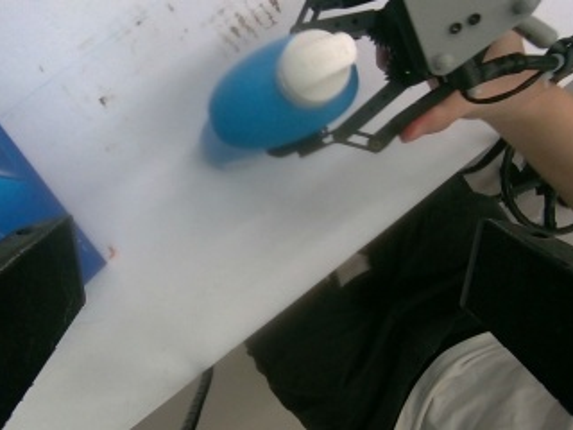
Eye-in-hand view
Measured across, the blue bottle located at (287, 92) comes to 4.9 cm.
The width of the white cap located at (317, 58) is 3.2 cm.
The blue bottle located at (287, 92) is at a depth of 18.3 cm.
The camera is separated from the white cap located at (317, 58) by 17.1 cm.
